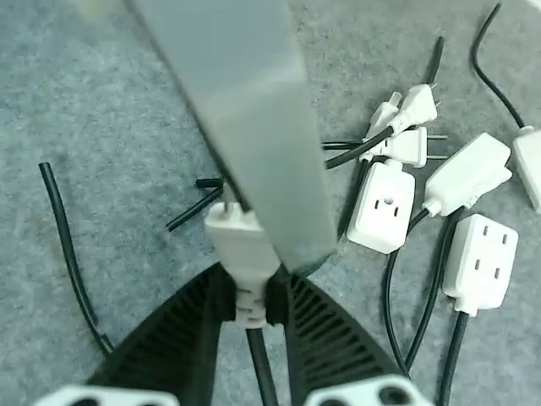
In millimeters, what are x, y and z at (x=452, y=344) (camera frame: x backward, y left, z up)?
(-208, -94, -77)

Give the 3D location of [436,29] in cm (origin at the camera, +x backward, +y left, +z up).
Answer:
(-30.4, -12.4, 13.8)

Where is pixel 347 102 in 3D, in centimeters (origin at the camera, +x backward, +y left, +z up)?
(-26.3, -4.6, 6.9)

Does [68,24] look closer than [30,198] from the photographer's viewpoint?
No

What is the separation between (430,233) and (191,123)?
0.165 meters

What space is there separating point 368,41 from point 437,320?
0.202 m

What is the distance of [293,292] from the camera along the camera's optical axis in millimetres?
112

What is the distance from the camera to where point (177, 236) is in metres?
0.215

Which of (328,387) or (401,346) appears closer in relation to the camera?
(328,387)

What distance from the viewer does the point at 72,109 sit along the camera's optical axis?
234 mm

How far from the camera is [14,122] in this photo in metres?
0.226

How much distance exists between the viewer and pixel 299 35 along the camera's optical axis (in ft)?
0.921

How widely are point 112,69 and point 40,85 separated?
0.043 m

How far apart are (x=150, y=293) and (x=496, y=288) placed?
187mm

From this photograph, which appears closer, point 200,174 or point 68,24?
point 200,174

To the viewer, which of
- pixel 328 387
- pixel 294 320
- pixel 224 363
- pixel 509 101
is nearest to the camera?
pixel 328 387

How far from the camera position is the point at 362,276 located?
0.221m

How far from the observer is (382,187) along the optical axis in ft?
0.732

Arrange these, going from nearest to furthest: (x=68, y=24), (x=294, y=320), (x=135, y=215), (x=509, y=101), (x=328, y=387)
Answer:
(x=328, y=387) → (x=294, y=320) → (x=135, y=215) → (x=68, y=24) → (x=509, y=101)

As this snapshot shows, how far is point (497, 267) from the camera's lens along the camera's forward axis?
0.213 m

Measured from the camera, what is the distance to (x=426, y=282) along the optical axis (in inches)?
8.86

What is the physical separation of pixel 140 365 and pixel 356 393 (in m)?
0.045

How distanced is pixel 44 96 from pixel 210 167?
0.111m
